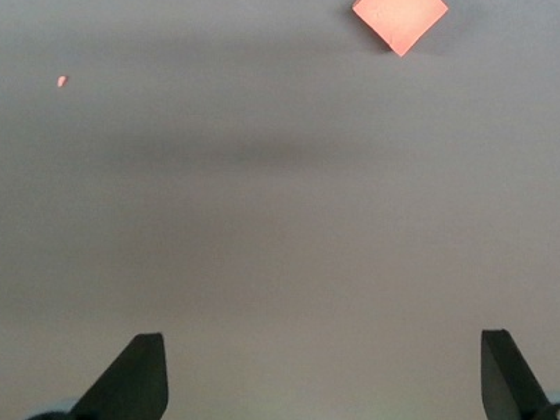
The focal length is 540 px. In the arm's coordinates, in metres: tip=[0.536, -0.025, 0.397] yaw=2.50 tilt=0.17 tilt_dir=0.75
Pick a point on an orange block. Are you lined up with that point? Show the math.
Orange block: at (401, 7)
Where the gripper would land: (356, 94)
Error right in the image ≈ 0.041 m
Error up in the image ≈ 0.088 m
Image right, in the arm's axes = (cos(yaw), sin(yaw)) = (cos(2.50), sin(2.50)) = (-0.801, 0.598)
Image up, in the arm's axes = (-sin(yaw), cos(yaw)) = (-0.598, -0.801)
Move = error right · image right + error up · image up = 0.041 · (-0.801, 0.598) + 0.088 · (-0.598, -0.801) = (-0.085, -0.046) m
Target = tip + move = (0.536, -0.025) + (-0.085, -0.046) = (0.451, -0.071) m
Distance to move = √((-0.085)² + (-0.046)²) = 0.097 m
Lined up (within 0.02 m)? 0.097 ≥ 0.02, so no
